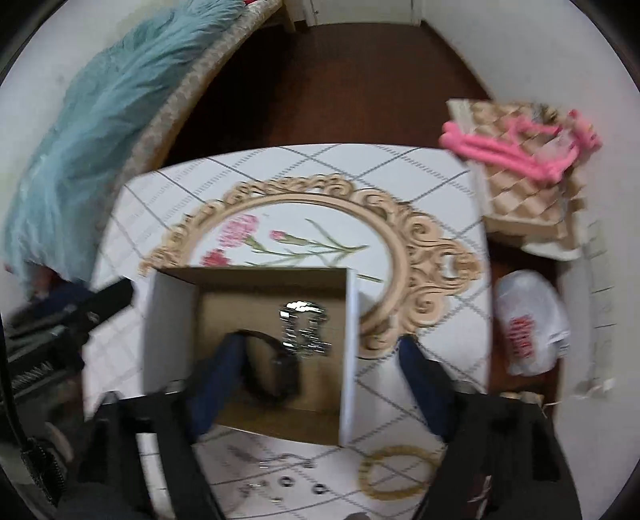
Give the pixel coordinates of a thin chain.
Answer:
[280, 460]

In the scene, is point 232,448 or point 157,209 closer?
point 232,448

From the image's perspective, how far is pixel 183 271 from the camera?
19.7 centimetres

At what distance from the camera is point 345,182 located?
0.855ft

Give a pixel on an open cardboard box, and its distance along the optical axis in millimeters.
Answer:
[248, 280], 207 millimeters

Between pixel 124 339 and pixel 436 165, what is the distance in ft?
1.540

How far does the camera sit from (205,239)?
0.274 m

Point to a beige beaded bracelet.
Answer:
(396,472)

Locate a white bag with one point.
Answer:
[532, 320]

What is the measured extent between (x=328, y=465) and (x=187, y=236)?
30.8 centimetres

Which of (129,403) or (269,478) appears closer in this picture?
(129,403)

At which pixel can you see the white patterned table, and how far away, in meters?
[420,168], 0.250 meters

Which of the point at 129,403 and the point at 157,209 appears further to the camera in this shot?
the point at 157,209

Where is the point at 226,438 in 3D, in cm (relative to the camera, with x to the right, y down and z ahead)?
(-9.8, 17.8, 20.7)

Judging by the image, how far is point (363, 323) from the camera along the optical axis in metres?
0.219

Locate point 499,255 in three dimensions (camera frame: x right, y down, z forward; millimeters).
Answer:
(561, -52, 617)

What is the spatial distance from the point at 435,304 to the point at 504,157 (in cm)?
55.6

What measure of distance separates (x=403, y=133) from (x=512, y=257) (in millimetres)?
606

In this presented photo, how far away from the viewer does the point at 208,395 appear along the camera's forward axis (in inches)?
3.14

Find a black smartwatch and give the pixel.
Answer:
(272, 372)

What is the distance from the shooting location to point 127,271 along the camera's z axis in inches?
11.36

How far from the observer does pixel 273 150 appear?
0.293 m

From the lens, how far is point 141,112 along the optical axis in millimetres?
357
